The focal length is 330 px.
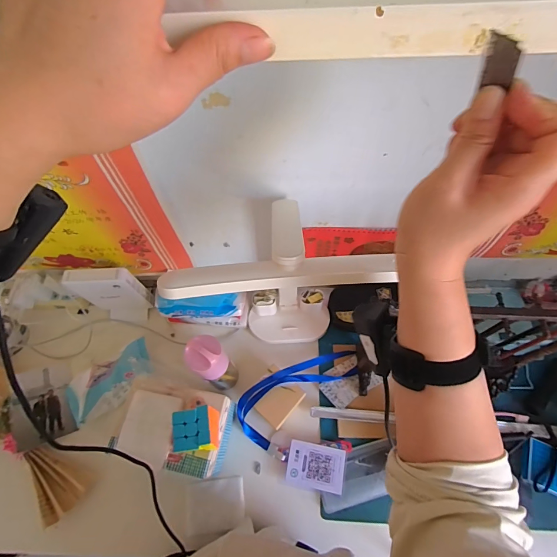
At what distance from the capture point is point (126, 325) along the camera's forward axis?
0.720 m

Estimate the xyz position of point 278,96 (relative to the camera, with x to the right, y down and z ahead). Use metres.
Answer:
(0.000, -0.199, 0.359)

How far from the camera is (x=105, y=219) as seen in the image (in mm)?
539

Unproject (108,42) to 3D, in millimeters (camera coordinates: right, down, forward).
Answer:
(-70, -97, 135)

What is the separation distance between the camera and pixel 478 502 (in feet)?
0.818

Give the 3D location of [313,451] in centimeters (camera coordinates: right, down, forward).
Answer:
(6.3, 30.9, 58.8)

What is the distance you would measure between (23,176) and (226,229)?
1.349 ft

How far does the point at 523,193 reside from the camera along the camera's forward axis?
7.26 inches

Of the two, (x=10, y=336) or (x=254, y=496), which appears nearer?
(x=254, y=496)

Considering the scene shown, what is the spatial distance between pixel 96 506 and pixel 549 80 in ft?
2.830

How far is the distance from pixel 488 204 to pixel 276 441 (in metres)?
0.548

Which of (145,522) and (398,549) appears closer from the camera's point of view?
(398,549)

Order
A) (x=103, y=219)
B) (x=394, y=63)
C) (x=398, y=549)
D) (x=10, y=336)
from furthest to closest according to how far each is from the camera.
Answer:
(x=10, y=336) > (x=103, y=219) > (x=394, y=63) > (x=398, y=549)

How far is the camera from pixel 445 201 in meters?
0.200

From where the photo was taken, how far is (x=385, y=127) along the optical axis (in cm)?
38.6

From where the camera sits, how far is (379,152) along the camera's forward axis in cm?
41.5

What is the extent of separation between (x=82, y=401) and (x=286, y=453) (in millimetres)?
388

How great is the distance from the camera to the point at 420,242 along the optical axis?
0.221 metres

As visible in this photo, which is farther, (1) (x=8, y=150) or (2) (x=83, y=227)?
(2) (x=83, y=227)

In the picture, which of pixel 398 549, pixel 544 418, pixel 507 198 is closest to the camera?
pixel 507 198

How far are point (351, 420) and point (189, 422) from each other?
30.4cm

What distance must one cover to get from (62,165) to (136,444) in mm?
430

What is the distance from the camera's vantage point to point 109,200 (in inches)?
19.60
